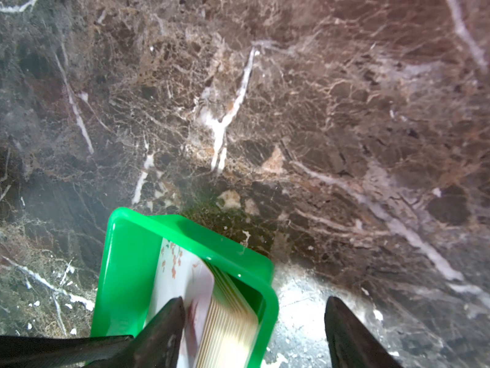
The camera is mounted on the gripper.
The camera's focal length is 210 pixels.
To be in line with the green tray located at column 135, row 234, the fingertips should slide 6.5 centimetres left.
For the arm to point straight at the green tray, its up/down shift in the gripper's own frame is 1.5 centimetres up.
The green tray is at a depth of 11.7 centimetres.
